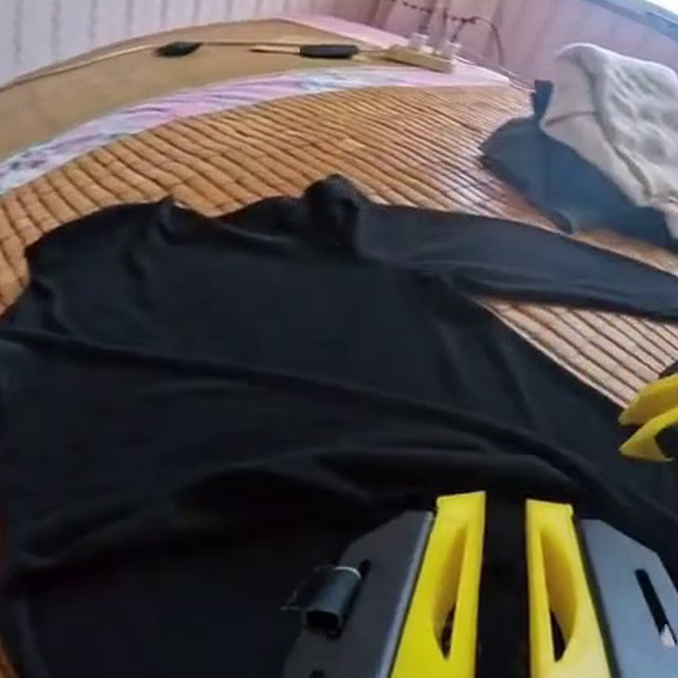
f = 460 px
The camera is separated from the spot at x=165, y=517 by 22 centimeters.
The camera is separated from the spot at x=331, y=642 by 7 centimeters.
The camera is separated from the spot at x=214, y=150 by 59 centimeters.
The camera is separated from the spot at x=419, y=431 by 27 centimeters.
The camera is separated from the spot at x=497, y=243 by 45 centimeters.
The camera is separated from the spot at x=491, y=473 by 24 centimeters.
